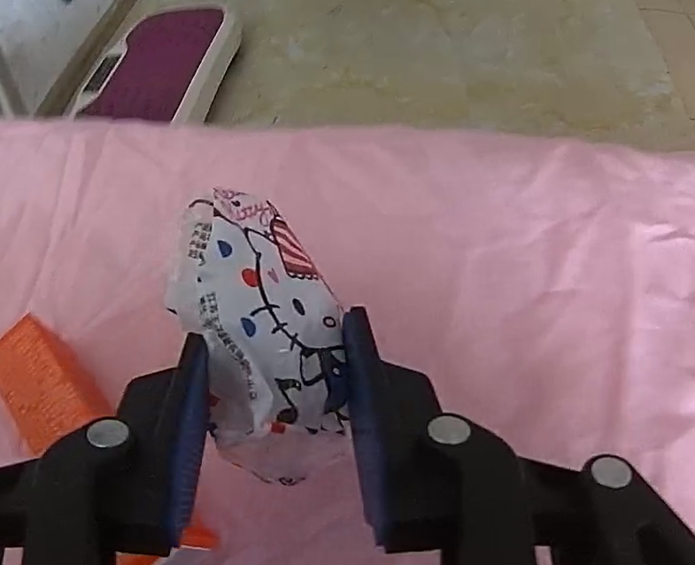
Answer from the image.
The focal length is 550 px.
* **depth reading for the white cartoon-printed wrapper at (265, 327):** 104 millimeters
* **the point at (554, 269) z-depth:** 159 millimeters
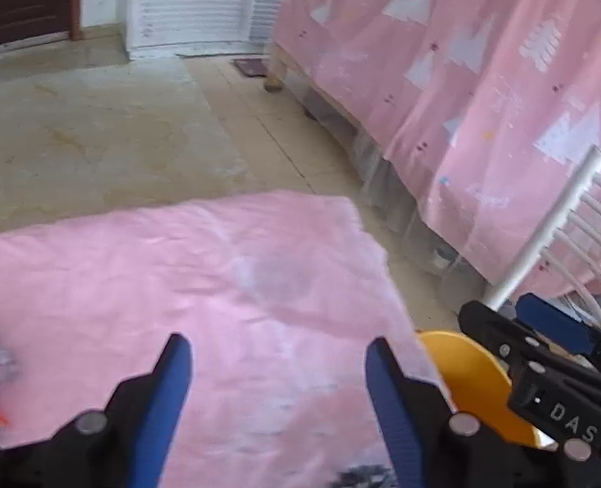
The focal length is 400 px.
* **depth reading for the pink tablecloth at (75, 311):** 223 millimeters
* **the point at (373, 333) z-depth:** 262 millimeters
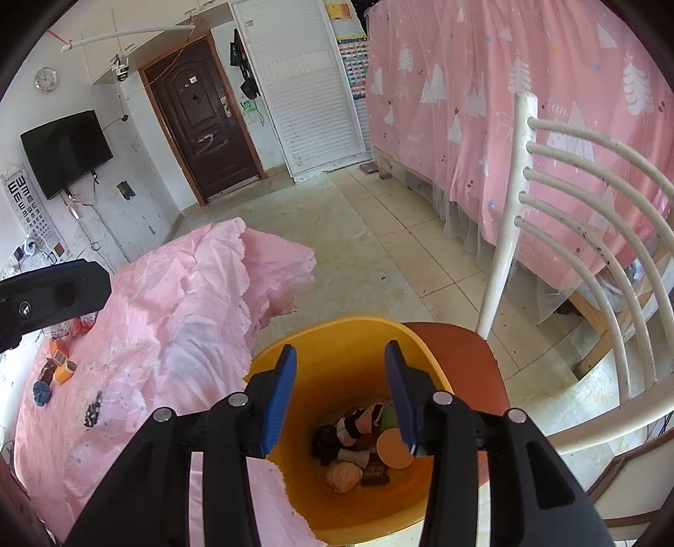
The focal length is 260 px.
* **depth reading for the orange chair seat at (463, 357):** 419 millimeters
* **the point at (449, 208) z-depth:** 1153 millimeters
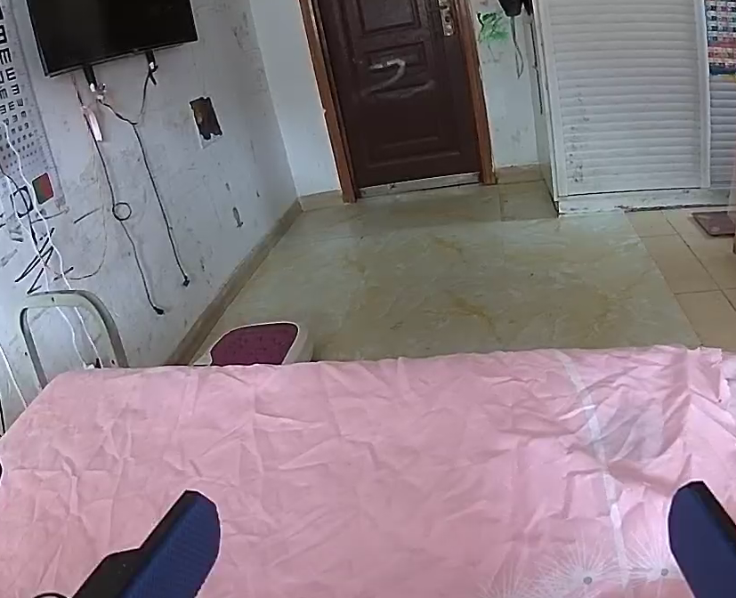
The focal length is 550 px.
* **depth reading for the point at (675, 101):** 2065 millimeters
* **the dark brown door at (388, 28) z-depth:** 2753 millimeters
